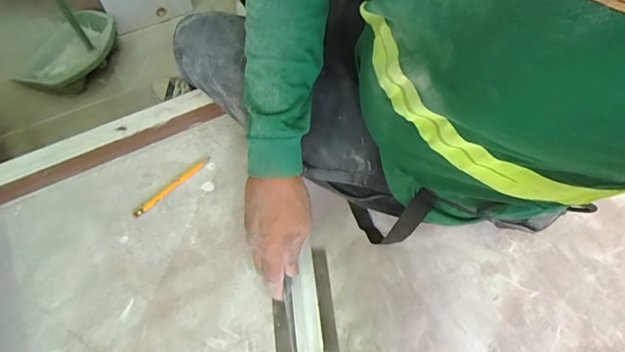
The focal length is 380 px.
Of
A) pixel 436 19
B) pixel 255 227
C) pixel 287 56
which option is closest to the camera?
pixel 436 19

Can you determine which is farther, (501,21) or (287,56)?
(287,56)

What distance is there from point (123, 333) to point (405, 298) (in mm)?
375

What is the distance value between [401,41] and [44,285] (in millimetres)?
540

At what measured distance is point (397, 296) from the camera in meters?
0.522

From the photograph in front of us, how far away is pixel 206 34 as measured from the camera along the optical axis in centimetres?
54.0

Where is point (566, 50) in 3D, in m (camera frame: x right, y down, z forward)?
(0.106, -0.053, 0.158)

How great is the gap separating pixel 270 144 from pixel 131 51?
992 mm

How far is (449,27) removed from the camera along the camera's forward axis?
22.1cm

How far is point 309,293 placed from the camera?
1.627 ft

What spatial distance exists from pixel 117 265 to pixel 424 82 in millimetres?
469

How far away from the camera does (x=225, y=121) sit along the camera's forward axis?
0.643 m

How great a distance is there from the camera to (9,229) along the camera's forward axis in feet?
1.770

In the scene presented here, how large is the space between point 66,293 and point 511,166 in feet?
1.799

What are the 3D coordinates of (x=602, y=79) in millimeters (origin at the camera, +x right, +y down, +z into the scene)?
(117, -39, 152)

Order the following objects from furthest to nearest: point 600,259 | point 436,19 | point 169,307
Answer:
1. point 600,259
2. point 169,307
3. point 436,19

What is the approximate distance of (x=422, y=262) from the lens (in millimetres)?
545

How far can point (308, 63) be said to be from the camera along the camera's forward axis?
42.0cm

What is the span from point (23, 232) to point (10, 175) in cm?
8.3

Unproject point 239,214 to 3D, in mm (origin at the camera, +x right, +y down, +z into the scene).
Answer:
(-110, 58, 566)

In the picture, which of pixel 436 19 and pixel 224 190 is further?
pixel 224 190

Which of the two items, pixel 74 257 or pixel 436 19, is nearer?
pixel 436 19

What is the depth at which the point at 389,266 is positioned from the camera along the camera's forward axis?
54.1 centimetres
